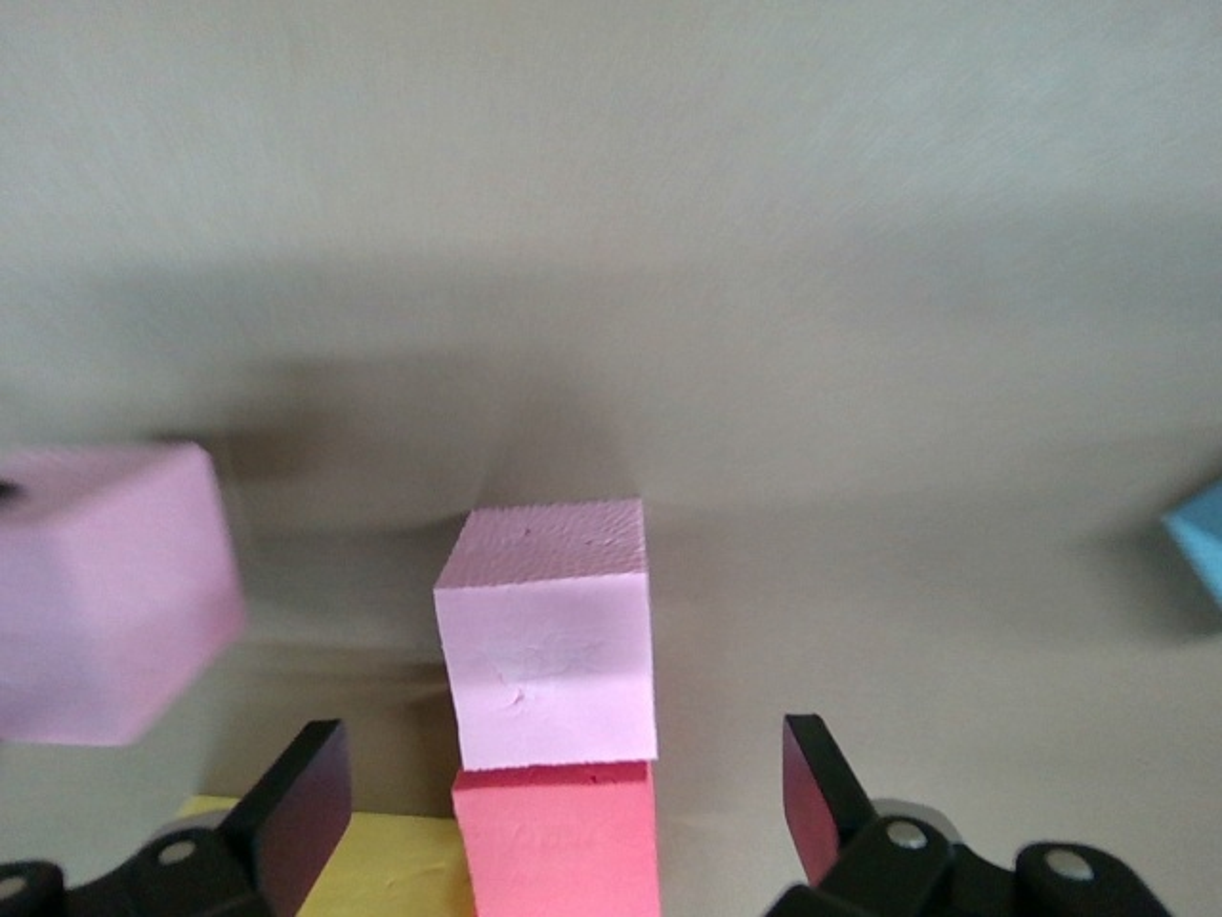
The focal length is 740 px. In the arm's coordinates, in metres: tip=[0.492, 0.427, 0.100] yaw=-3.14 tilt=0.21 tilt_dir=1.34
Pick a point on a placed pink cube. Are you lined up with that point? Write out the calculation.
Placed pink cube: at (548, 629)
Going straight down, the gripper lands at: (582, 627)
Gap right in the image: about -0.009 m
Gap up in the image: about -0.001 m
Image right, in the arm's axes = (cos(yaw), sin(yaw)) = (cos(-3.14), sin(-3.14)) = (-1.000, -0.002)
Image up, in the arm's axes = (-sin(yaw), cos(yaw)) = (0.002, -1.000)
Move = gap right * image right + gap up * image up = -0.009 * (-1.000, -0.002) + (-0.001) * (0.002, -1.000) = (0.009, 0.001) m
New position = tip + move = (0.492, 0.427) + (0.009, 0.001) = (0.501, 0.428) m
Length of the move = sqrt(0.009^2 + 0.001^2) = 0.009 m
Lined up (within 0.02 m)? 0.009 < 0.02, so yes
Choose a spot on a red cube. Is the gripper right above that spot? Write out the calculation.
Red cube: at (556, 843)
Going straight down, the gripper lands at: (582, 627)
Gap right in the image: about -0.010 m
Gap up in the image: about -0.080 m
Image right, in the arm's axes = (cos(yaw), sin(yaw)) = (cos(-3.14), sin(-3.14)) = (-1.000, -0.002)
Image up, in the arm's axes = (-sin(yaw), cos(yaw)) = (0.002, -1.000)
Move = gap right * image right + gap up * image up = -0.010 * (-1.000, -0.002) + (-0.080) * (0.002, -1.000) = (0.010, 0.080) m
New position = tip + move = (0.492, 0.427) + (0.010, 0.080) = (0.502, 0.507) m
Length of the move = sqrt(0.010^2 + 0.080^2) = 0.081 m
Lined up (within 0.02 m)? 0.081 >= 0.02, so no
